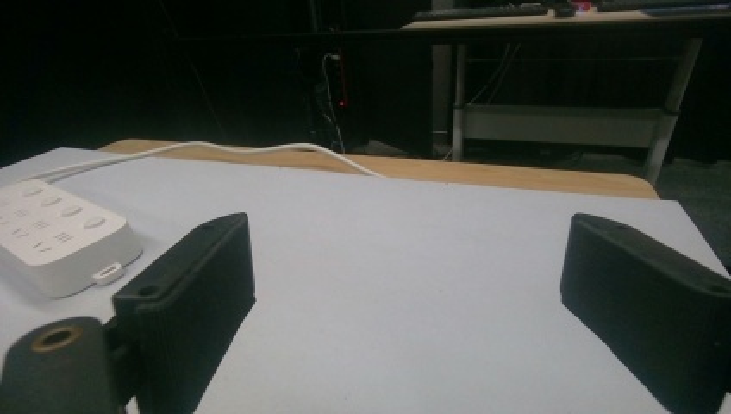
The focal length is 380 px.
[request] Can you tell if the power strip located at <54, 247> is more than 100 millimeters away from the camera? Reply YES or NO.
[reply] YES.
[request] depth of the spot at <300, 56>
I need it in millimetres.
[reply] About 1609 millimeters.
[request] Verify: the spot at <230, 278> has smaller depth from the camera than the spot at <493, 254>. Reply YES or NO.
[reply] YES.
